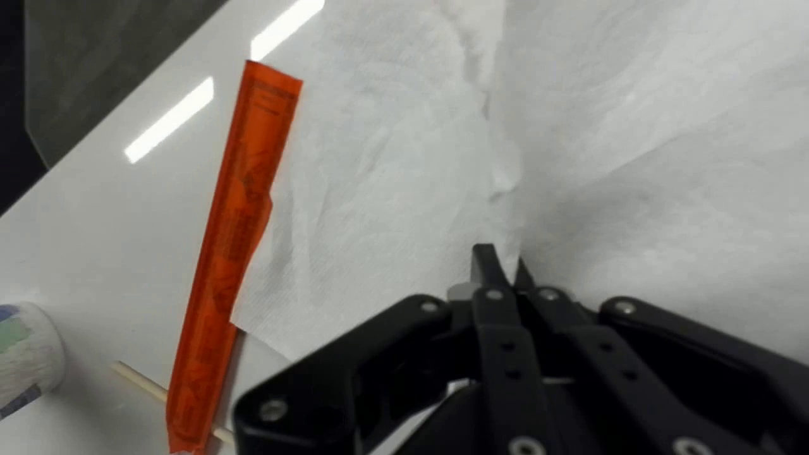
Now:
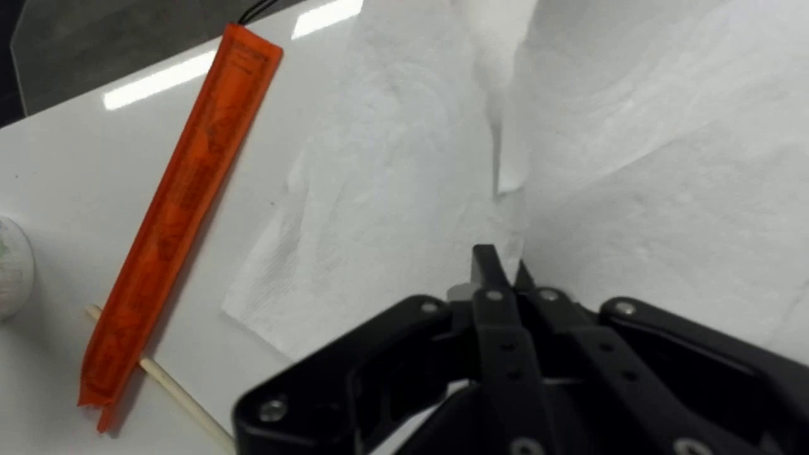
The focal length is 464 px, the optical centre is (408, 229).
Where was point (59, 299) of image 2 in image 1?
[90, 362]
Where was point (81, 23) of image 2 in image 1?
[79, 90]
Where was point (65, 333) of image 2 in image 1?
[104, 391]
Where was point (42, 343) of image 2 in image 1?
[89, 404]
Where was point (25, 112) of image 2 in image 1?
hidden
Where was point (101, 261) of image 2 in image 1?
[111, 321]
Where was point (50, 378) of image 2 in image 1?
[105, 433]
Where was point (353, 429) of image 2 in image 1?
on the gripper
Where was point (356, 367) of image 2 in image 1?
on the gripper
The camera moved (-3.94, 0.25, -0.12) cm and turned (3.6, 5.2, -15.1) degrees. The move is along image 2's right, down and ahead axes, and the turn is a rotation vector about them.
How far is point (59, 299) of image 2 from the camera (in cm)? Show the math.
Same point in image 1: (90, 362)
Lens distortion: small
With the camera's turn undone = (90, 362) rotated by (-3.6, -5.2, 15.1) degrees = (-12, 303)
Shift in x = -12 - 59 = -71 px
Pixels from centre = -12 - 408 = -420 px
Depth = (focal length * move right - pixels from centre * move ahead) / shift = (464 * (-3.94) - (-420) * (-0.12)) / (-71) = (-1828.16 - 50.4) / (-71) = -1878.56 / (-71) = 26.5 cm
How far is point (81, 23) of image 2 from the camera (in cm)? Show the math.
Same point in image 1: (79, 90)
Lens distortion: small
With the camera's turn undone = (79, 90) rotated by (-3.6, -5.2, 15.1) degrees = (68, 23)
Shift in x = 68 - 81 = -13 px
Pixels from centre = 68 - 408 = -340 px
Depth = (focal length * move right - pixels from centre * move ahead) / shift = (464 * (-3.94) - (-340) * (-0.12)) / (-13) = (-1828.16 - 40.8) / (-13) = -1868.96 / (-13) = 143.8 cm
